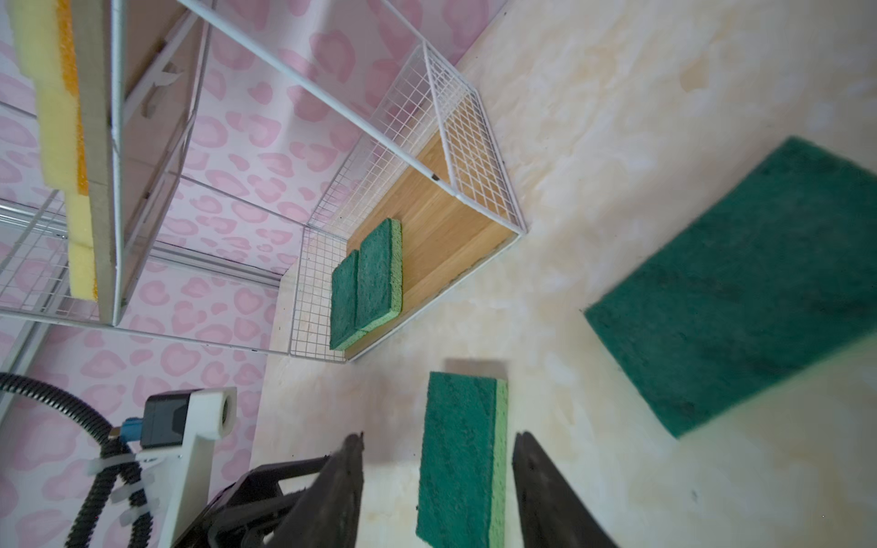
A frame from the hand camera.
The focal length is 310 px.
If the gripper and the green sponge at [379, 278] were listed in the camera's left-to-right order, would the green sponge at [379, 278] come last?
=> no
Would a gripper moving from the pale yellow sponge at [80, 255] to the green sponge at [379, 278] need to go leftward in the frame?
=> no
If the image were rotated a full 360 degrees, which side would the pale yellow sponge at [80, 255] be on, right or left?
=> left
